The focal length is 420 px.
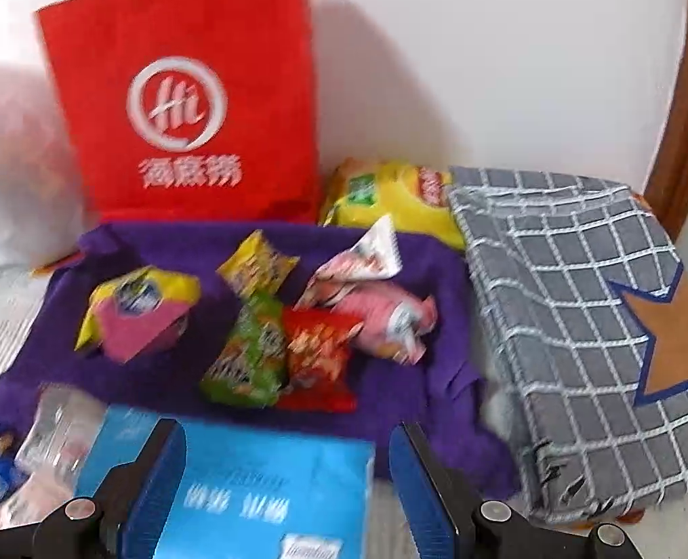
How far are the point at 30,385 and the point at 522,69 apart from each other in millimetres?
549

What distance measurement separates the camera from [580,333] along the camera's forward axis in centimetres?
30.4

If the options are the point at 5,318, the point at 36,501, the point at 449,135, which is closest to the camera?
the point at 36,501

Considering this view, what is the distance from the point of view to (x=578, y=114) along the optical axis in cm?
42.1

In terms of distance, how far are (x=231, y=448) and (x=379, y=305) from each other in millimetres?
139

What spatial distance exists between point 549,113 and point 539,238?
0.17 metres

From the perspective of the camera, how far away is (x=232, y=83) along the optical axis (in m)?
0.29

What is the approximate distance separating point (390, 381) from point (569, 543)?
225mm

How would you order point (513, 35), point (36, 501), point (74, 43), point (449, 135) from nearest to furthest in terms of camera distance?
1. point (36, 501)
2. point (74, 43)
3. point (513, 35)
4. point (449, 135)

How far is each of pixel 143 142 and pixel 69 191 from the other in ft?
0.40

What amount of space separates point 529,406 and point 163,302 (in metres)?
0.26

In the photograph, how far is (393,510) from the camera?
225 millimetres

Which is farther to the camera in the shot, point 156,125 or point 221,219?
point 221,219

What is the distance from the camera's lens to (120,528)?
0.194ft

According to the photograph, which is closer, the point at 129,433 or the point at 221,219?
the point at 129,433

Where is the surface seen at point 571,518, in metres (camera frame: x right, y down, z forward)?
(0.141, 0.133, 0.190)

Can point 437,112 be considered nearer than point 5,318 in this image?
No

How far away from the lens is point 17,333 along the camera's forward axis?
30.7cm

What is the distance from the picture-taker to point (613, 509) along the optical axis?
19.8cm

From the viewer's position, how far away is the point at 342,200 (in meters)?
0.39

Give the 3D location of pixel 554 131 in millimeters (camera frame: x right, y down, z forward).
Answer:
(258, -182, 439)

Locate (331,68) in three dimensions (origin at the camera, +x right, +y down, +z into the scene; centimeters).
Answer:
(-0.7, -22.3, 40.0)

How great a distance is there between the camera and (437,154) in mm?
465
